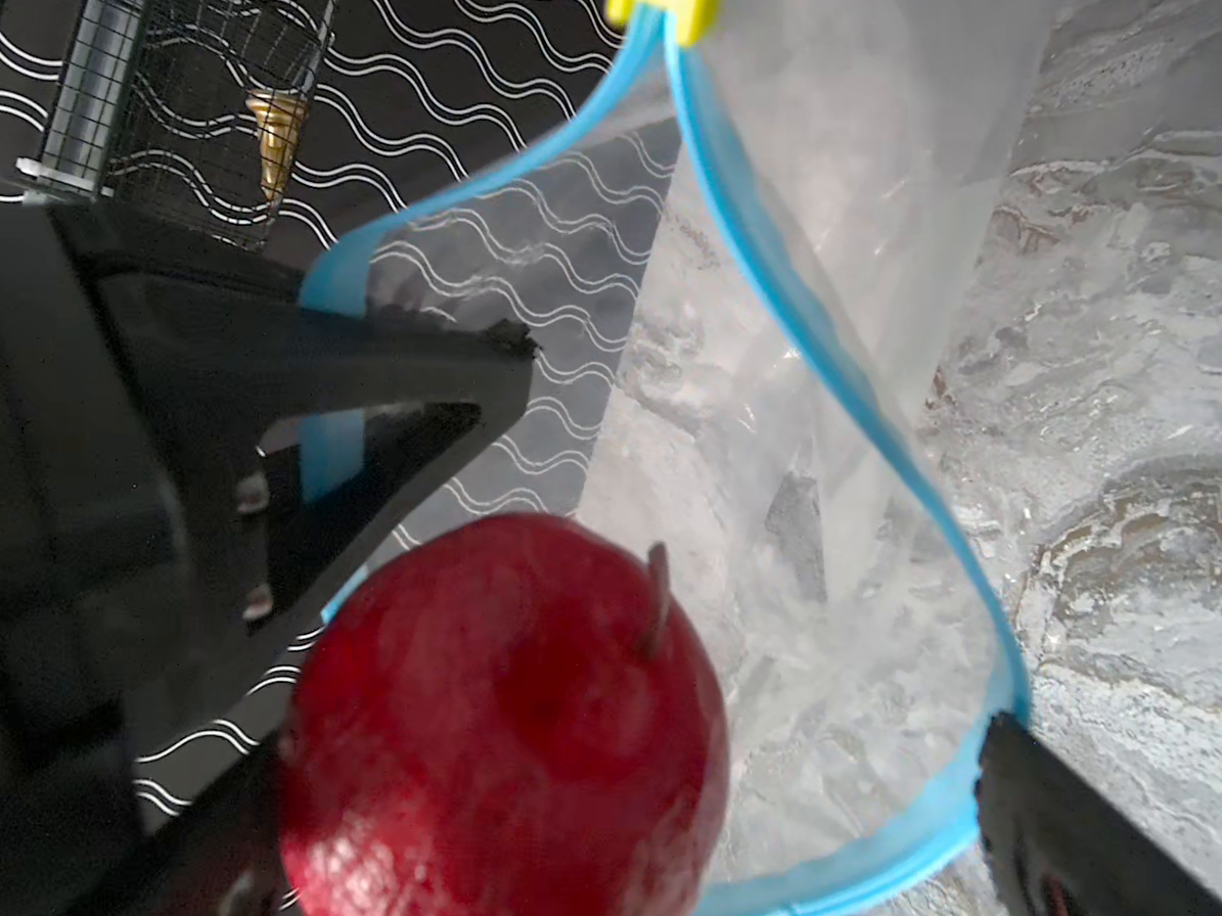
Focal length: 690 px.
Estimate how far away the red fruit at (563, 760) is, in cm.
8.7
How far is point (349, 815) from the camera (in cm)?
7.7
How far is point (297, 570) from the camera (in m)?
0.118
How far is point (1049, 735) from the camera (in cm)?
25.9
